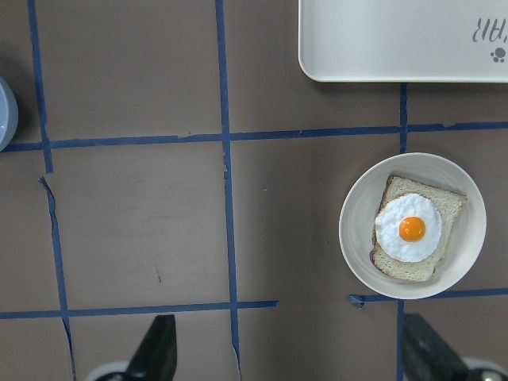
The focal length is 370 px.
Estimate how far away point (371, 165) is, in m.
0.51
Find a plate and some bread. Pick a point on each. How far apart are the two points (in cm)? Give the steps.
Plate: at (427, 168), depth ≈ 49.3 cm
Bread: at (448, 202), depth ≈ 49.4 cm
Difference across the image ≈ 5.4 cm
Depth difference = 49.4 − 49.3 = 0.1 cm
Total distance = √(difference across the image² + depth difference²) = √(5.4² + 0.1²) = 5.4 cm
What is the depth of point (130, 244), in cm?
51.4
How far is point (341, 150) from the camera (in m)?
0.50
